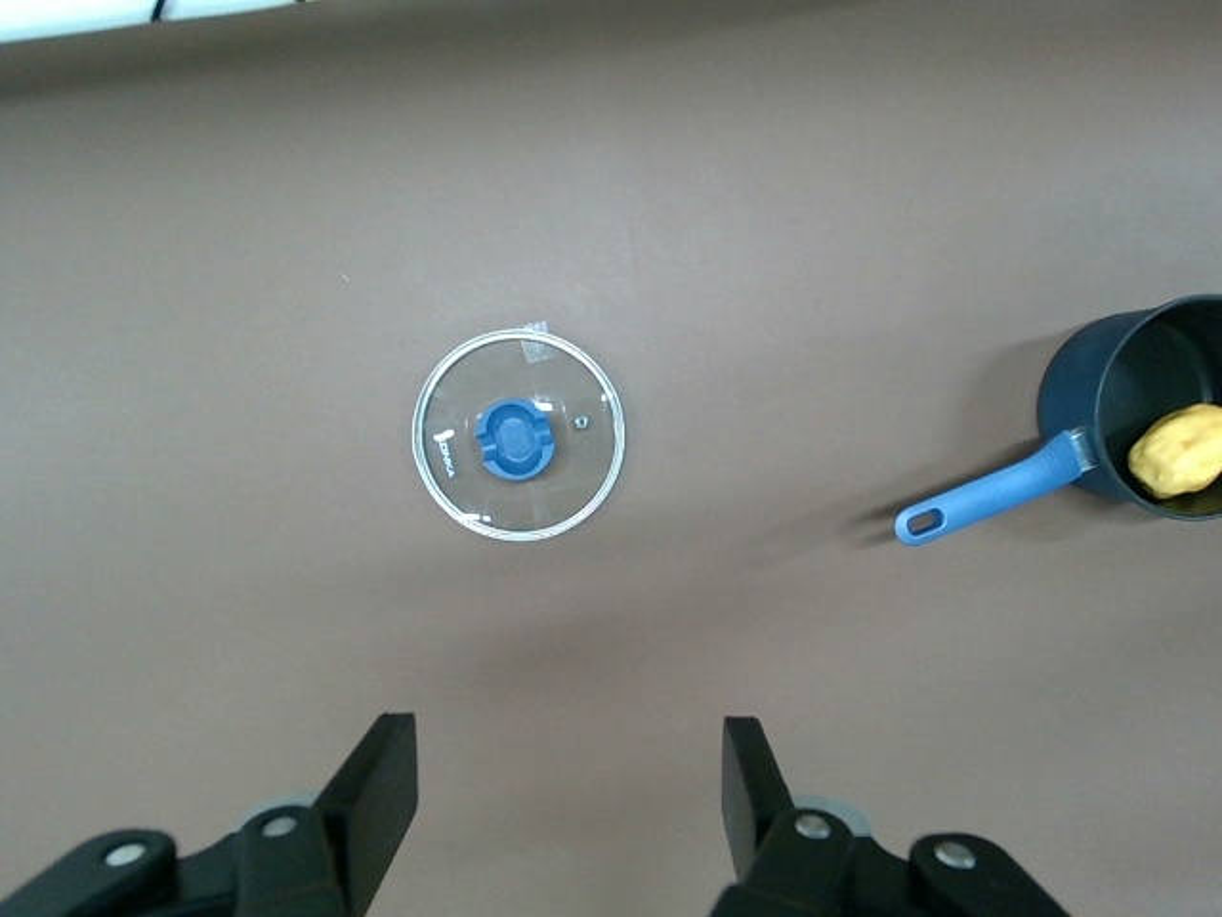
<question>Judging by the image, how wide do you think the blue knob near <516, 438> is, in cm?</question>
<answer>Approximately 5.1 centimeters</answer>
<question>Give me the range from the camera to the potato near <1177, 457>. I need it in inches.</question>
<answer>Approximately 22.6 inches</answer>
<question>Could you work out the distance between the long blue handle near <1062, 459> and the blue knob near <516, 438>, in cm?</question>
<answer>Approximately 40.8 centimeters</answer>
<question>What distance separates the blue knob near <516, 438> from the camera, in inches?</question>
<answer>Approximately 21.8 inches</answer>
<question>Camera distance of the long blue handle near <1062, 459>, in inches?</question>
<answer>Approximately 21.6 inches</answer>
